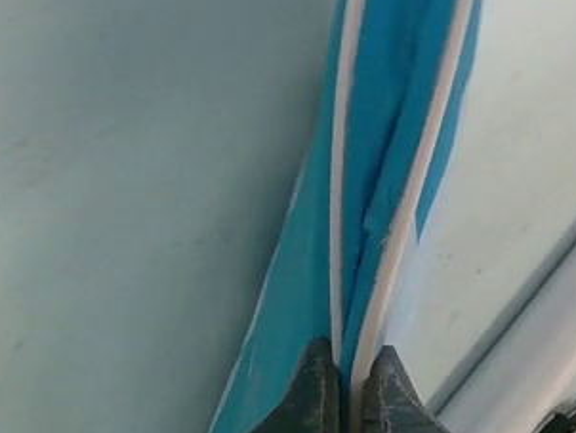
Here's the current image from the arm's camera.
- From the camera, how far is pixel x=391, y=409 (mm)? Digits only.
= 105
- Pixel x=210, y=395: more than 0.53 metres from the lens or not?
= No.
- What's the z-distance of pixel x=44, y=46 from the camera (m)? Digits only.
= 0.248
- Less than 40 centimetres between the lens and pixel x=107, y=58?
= Yes.
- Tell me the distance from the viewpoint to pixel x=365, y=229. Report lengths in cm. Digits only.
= 13.5
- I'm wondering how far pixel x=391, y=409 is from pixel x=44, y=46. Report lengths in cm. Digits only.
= 18.8
